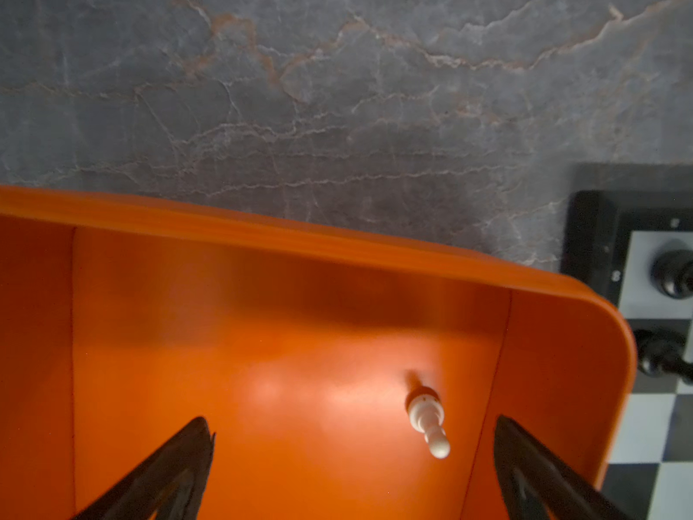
Input: In this image, is the surface at (455, 60) over 0.2 m away from the camera?
Output: no
Input: What is the distance between the camera and the surface at (151, 131)? Roughly is fine.
Output: 0.11 m
Input: distance camera the surface at (539, 181)
Roughly is fine.
Output: 0.12 m
Input: What depth would a depth sensor at the camera report for the surface at (180, 322)? Roughly is fine.
Output: 0.12 m
Input: depth from camera for the surface at (105, 190)
Roughly is fine.
Output: 0.12 m
